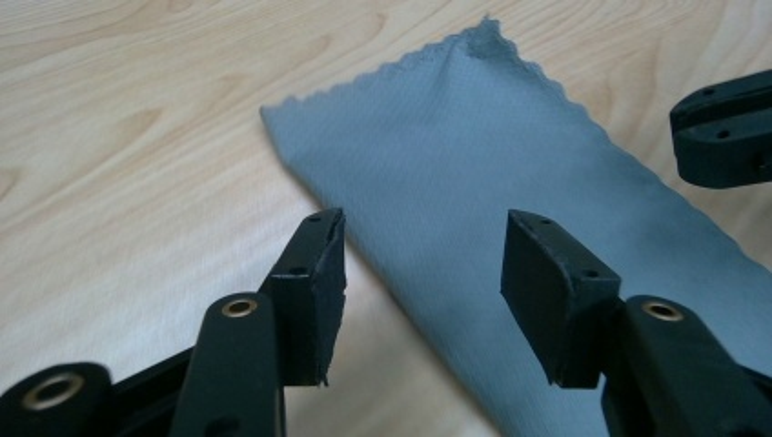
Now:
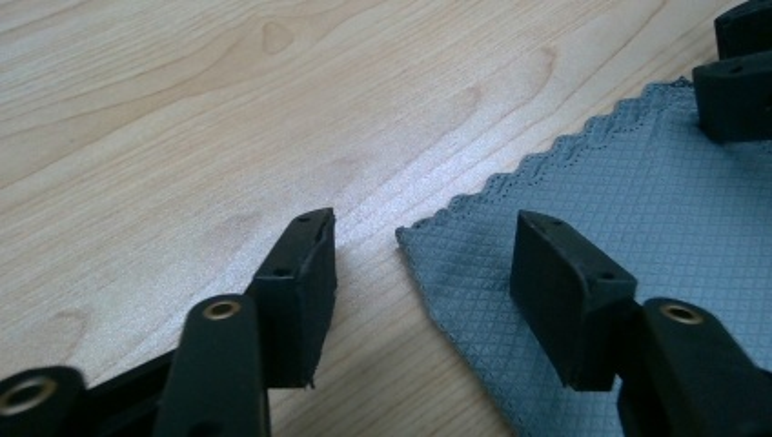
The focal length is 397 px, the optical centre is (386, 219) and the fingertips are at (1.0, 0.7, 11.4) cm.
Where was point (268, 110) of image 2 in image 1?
[171, 47]
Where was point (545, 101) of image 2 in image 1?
[376, 44]
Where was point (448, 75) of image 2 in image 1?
[308, 28]
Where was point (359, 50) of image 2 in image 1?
[244, 11]
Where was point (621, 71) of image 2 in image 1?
[430, 28]
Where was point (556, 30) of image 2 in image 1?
[387, 3]
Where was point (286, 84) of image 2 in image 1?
[186, 31]
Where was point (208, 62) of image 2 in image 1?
[123, 15]
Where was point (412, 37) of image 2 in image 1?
[283, 4]
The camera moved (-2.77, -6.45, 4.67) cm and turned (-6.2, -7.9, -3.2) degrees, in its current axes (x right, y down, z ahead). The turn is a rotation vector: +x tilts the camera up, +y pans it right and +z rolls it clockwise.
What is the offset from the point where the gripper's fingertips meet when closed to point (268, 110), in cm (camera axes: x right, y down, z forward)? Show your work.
Match in image 1: (171, 47)
Lens distortion: small
Without the rotation = (171, 47) rotated by (6.2, 7.9, 3.2) degrees = (239, -4)
Shift in y = -4 − 110 = -114 px
Pixels from centre = -4 − 219 = -223 px
Depth = (focal length × move down − pixels from centre × move ahead) ÷ shift = (397 × (-6.45) − (-223) × 4.67) ÷ (-114) = (-2560.65 − (-1041.41)) ÷ (-114) = -1519.24 ÷ (-114) = 13.3 cm
Right of the camera = (x − centre x) × depth ÷ focal length = (268 − 386) × 13.3 ÷ 397 = -4.0 cm
Down from the camera = (y − centre y) × depth ÷ focal length = (110 − 219) × 13.3 ÷ 397 = -3.7 cm
From the fingertips = (right, down, depth) − fingertips = (-4.0, -3.7, 13.3) − (1.0, 0.7, 11.4) = (-5.0, -4.4, 1.9) cm
If I closed now, would that point be between the fingertips? no
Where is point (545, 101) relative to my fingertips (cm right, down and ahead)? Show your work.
Match in image 1: (376, 44)
Lens distortion: small
Without the rotation = (376, 44) rotated by (6.2, 7.9, 3.2) degrees = (444, -11)
Shift in y = -11 − 101 = -112 px
Pixels from centre = -11 − 219 = -230 px
Depth = (focal length × move down − pixels from centre × move ahead) ÷ shift = (397 × (-6.45) − (-230) × 4.67) ÷ (-112) = (-2560.65 − (-1074.1)) ÷ (-112) = -1486.55 ÷ (-112) = 13.3 cm
Right of the camera = (x − centre x) × depth ÷ focal length = (545 − 386) × 13.3 ÷ 397 = 5.3 cm
Down from the camera = (y − centre y) × depth ÷ focal length = (101 − 219) × 13.3 ÷ 397 = -4.0 cm
From the fingertips = (right, down, depth) − fingertips = (5.3, -4.0, 13.3) − (1.0, 0.7, 11.4) = (4.3, -4.7, 1.9) cm
If I closed now, would that point be between the fingertips? no
